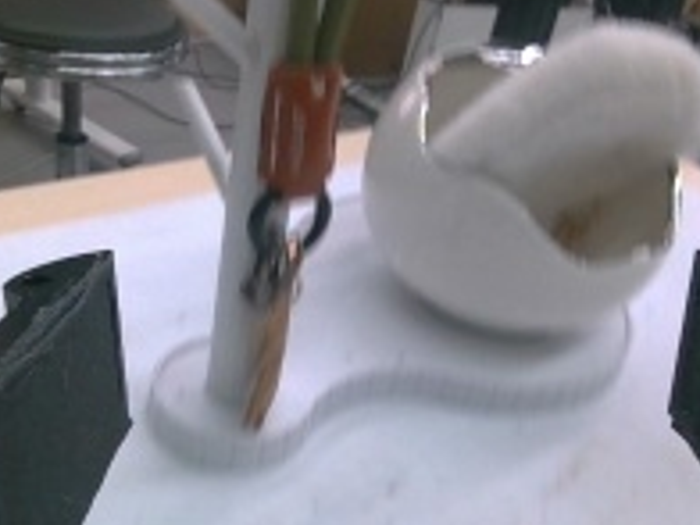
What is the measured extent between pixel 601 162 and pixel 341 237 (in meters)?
0.14

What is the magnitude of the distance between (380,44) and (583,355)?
2.30 m

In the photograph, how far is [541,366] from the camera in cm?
32.8

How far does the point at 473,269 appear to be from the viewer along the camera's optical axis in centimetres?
30.1

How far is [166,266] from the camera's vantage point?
0.36 m

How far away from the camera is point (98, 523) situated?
0.23m

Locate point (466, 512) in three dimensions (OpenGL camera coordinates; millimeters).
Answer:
(40, -87, -265)

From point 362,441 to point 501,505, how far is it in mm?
54

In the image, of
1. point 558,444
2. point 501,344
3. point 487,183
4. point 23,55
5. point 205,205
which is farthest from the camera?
point 23,55

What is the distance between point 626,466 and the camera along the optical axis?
304mm

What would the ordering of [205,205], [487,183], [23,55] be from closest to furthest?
[487,183] → [205,205] → [23,55]

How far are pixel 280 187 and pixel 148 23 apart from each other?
944 millimetres

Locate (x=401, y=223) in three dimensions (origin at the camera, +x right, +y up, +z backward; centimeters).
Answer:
(2.0, 1.5, -31.1)

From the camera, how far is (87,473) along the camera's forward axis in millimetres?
89

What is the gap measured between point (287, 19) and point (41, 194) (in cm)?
23.8

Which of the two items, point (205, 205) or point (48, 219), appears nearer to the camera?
point (48, 219)

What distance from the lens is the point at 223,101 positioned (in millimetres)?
2284

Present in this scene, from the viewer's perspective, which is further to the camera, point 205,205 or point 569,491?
point 205,205

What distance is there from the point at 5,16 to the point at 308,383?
2.928 ft

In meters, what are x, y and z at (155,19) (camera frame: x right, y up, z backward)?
(-0.273, 0.339, -1.092)

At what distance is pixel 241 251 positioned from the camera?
0.24 m

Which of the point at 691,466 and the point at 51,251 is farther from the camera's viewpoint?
the point at 51,251

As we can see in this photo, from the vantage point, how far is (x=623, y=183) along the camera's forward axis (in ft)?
1.12
